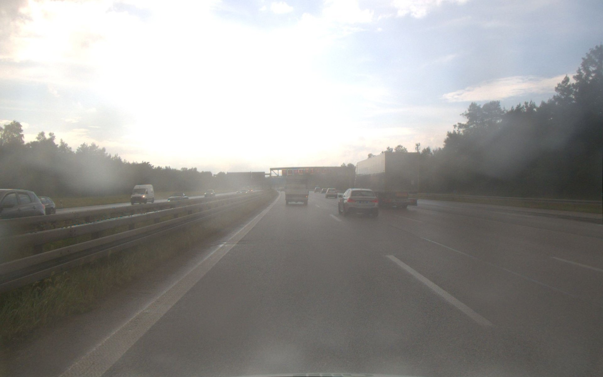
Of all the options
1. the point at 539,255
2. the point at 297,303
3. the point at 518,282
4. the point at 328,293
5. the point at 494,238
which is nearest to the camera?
the point at 297,303

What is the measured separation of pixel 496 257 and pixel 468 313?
199 inches

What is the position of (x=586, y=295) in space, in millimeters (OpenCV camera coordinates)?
(3887, 1453, 7042)

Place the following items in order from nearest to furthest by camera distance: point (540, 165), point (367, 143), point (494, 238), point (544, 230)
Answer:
point (494, 238)
point (544, 230)
point (367, 143)
point (540, 165)

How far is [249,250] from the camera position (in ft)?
38.9

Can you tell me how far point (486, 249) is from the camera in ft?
39.4

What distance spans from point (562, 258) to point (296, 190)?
32859 millimetres

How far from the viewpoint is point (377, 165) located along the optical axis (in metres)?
36.4

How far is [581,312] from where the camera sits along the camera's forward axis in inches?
238

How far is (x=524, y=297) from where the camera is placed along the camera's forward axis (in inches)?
264

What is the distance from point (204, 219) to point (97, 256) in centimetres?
1114

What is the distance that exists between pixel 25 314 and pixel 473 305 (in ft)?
16.6

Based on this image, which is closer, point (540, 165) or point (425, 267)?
point (425, 267)

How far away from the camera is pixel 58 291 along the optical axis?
19.5 ft

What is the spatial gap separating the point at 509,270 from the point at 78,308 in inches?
275

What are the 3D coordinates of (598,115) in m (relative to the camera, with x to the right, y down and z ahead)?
(29.31, -6.66, 50.85)

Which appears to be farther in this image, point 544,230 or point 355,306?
point 544,230

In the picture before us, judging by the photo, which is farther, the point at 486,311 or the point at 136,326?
the point at 486,311

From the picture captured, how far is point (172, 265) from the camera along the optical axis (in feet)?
31.2

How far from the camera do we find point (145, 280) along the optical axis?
26.8 feet

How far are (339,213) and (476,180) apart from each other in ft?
147

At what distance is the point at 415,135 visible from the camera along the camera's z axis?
1419 inches

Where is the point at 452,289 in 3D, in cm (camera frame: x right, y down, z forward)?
(210, 142, 729)
